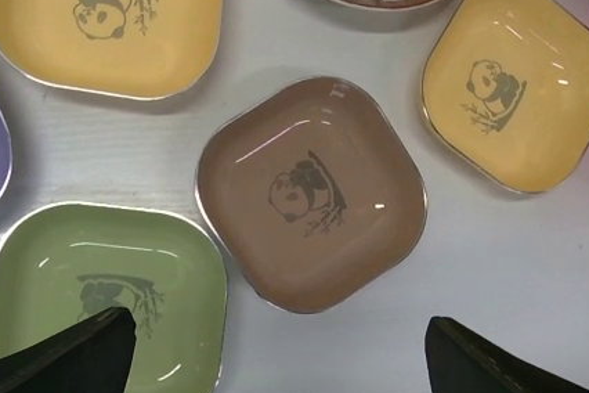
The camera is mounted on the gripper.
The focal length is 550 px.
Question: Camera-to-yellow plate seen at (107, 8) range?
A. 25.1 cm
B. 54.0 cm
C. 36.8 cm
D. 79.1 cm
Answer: C

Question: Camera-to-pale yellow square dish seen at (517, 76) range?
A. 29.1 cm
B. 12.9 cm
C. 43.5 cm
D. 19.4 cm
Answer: C

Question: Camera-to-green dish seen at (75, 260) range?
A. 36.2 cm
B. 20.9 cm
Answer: A

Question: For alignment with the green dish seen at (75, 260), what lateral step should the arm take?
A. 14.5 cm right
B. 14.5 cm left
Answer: B

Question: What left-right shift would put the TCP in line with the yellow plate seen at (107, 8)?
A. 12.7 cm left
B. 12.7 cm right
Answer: A

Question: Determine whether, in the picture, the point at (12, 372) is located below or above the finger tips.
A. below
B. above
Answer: A

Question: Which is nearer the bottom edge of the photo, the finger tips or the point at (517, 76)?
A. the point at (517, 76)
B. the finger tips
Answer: B

